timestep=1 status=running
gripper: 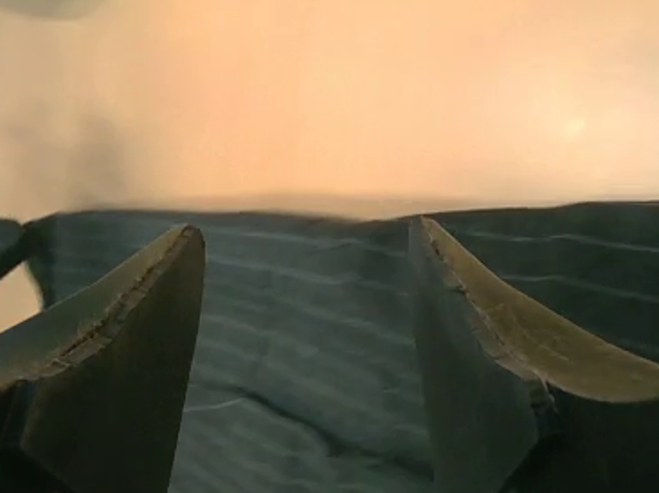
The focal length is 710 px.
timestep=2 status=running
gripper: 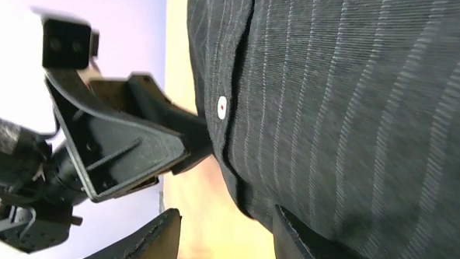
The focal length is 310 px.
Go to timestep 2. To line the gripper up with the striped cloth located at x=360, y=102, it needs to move 1.8 in to the right.
